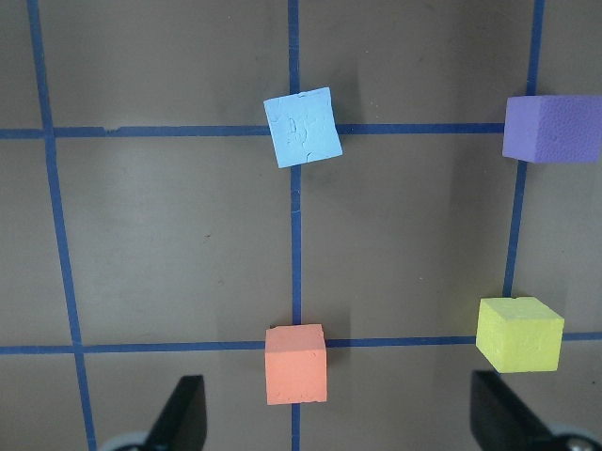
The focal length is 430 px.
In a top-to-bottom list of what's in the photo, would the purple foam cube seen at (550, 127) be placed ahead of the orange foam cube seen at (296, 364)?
Yes
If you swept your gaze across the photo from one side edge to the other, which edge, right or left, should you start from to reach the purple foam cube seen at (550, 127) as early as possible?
Right
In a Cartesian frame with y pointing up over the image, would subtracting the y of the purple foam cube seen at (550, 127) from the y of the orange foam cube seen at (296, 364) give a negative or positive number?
Negative
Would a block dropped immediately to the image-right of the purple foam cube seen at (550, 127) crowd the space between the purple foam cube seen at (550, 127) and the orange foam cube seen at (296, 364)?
No
